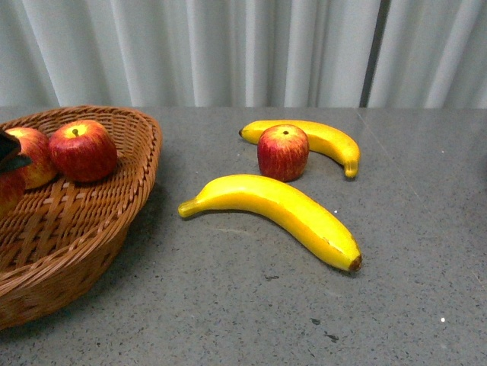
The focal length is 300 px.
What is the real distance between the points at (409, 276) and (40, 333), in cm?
31.7
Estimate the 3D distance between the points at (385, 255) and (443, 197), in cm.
14.8
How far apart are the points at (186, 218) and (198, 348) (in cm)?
14.6
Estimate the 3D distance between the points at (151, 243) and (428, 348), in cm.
25.9
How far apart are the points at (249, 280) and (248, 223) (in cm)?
7.7
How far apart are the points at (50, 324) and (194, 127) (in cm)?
38.5
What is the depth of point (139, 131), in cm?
41.1
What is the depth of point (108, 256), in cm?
27.2
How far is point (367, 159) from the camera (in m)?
0.45
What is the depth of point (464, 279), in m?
0.27
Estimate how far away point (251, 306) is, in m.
0.25
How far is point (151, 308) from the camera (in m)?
0.25
